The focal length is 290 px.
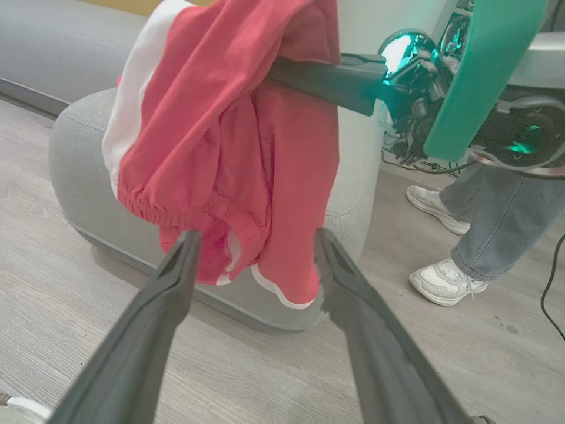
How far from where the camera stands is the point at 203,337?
58.3cm

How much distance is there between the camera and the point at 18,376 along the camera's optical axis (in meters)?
0.44

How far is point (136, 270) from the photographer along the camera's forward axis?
65.8cm

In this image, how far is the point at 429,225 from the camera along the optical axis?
3.686ft

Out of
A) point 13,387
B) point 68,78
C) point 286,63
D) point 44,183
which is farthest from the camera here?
point 68,78

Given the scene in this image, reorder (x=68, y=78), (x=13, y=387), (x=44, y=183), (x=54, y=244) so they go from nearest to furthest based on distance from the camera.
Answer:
(x=13, y=387) < (x=54, y=244) < (x=44, y=183) < (x=68, y=78)

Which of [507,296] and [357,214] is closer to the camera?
[357,214]

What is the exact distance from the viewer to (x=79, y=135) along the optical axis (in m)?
0.47

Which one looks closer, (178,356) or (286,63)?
(286,63)

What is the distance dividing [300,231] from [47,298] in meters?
0.63

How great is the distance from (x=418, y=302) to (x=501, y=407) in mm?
266

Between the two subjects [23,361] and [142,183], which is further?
[23,361]

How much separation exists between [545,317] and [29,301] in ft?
4.40

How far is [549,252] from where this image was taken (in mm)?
1186

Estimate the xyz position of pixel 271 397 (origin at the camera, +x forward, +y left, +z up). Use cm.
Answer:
(53.4, 2.2, -34.2)

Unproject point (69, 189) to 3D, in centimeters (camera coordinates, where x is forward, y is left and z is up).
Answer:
(50.3, 39.6, 4.1)

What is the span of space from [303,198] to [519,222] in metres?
0.75

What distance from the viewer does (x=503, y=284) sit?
3.106 feet

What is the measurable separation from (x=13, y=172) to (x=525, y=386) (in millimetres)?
1505

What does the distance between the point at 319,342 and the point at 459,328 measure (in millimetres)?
395

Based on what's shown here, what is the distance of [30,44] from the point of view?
93.4cm

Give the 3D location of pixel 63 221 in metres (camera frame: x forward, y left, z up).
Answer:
(0.719, 0.582, -0.026)

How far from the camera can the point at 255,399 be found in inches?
20.59
